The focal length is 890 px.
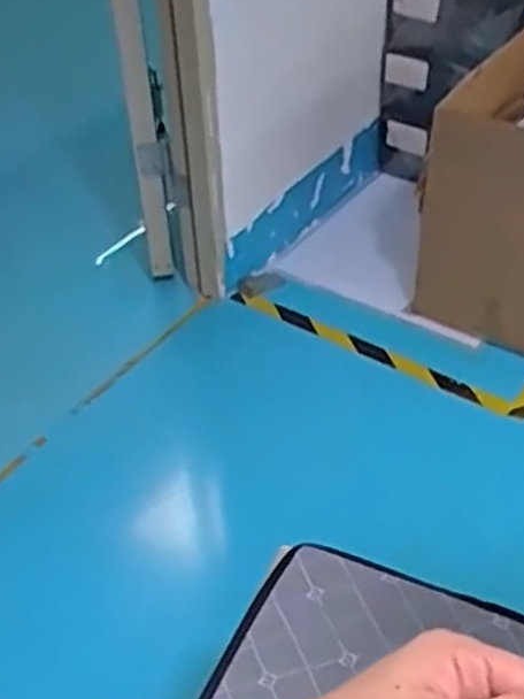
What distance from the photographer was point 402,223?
200.4 centimetres

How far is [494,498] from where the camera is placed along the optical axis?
223.5 cm

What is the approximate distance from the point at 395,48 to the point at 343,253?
1.444ft

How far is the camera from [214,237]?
5.796 feet

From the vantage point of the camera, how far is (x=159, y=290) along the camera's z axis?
1.929 metres

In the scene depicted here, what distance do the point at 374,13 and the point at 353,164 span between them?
12.98 inches

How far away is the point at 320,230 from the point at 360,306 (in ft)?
0.789

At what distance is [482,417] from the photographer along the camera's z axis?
84.86 inches

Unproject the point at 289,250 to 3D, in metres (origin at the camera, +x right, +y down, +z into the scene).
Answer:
(0.056, -0.198, 1.946)

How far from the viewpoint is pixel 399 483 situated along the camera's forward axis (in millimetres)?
2246

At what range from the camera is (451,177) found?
1.606m

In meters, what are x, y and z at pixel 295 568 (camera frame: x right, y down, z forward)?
(0.031, 0.200, 0.793)

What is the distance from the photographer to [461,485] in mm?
2243

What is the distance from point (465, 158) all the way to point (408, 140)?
1.780ft

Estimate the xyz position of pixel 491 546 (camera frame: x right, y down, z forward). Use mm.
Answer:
(585, 506, 2237)

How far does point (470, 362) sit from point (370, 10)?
93.6 cm

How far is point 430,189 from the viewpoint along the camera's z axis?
5.364 ft

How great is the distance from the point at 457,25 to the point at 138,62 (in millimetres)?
663
